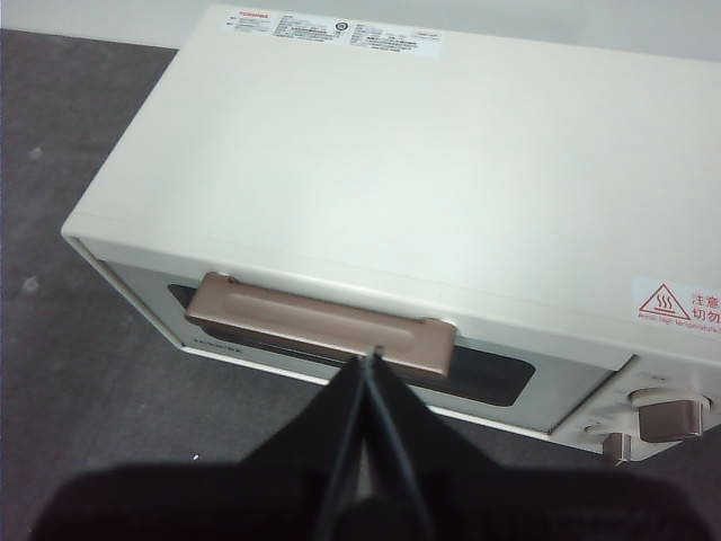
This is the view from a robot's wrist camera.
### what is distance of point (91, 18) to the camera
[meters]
~0.633 meters

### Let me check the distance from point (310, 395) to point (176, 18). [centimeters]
~47.9 centimeters

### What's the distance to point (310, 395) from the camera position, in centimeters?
~41.9 centimeters

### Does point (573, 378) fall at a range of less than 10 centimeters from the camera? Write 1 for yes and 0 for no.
0

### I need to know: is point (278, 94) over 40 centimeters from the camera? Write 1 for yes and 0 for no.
0

